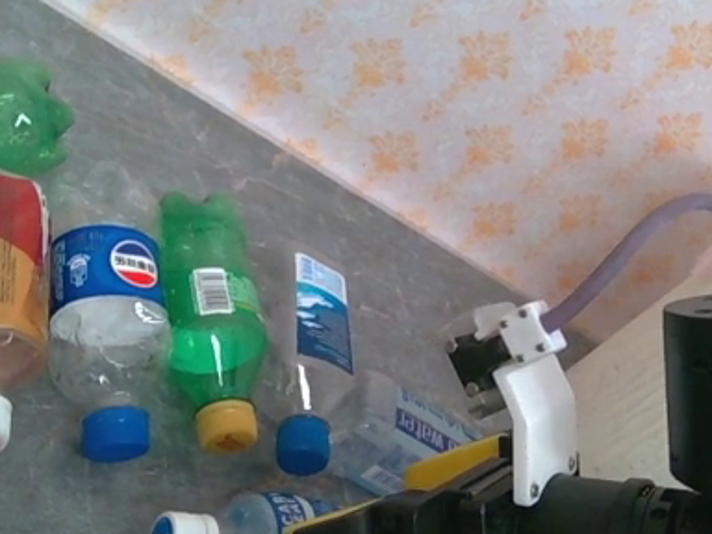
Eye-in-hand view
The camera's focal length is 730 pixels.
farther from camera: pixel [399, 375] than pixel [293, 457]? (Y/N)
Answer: Y
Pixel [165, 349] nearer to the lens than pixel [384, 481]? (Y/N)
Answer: Y
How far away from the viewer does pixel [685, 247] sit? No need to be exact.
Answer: about 33 inches
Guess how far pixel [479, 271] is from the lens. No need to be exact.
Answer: about 31 inches
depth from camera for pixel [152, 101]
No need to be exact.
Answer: about 23 inches
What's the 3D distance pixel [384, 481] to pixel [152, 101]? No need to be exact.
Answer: about 13 inches
